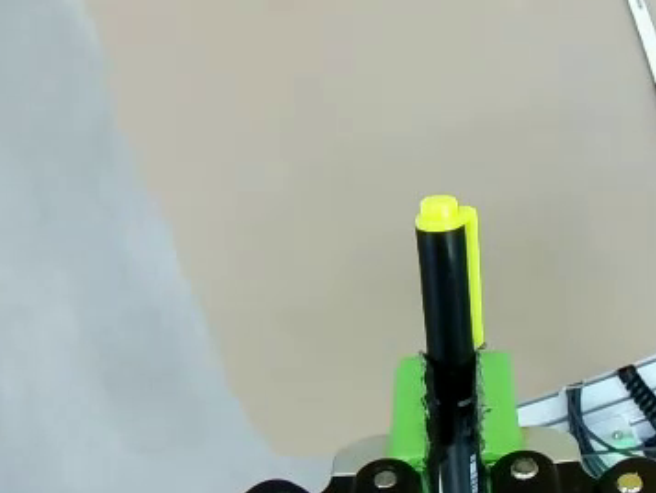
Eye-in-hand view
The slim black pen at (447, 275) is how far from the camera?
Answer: 13.2 cm
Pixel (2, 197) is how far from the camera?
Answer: 164.4 cm
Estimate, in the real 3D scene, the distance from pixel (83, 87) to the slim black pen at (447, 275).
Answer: 157.3 cm
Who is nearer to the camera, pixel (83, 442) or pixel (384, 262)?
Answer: pixel (384, 262)
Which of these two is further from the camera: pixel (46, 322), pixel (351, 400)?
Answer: pixel (46, 322)
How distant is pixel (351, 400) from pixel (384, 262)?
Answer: 11.6 cm
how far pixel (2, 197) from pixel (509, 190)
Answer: 155.9 cm
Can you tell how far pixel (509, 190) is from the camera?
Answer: 45.5 cm
